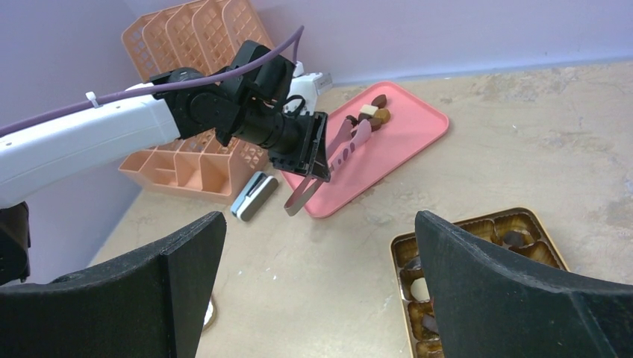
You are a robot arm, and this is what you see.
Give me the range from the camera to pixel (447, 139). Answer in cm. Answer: 57
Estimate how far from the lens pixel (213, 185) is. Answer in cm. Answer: 69
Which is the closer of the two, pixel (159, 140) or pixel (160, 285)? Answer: pixel (160, 285)
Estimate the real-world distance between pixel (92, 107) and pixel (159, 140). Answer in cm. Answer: 7
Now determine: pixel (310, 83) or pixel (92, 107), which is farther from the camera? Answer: pixel (310, 83)
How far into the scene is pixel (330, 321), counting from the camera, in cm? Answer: 46
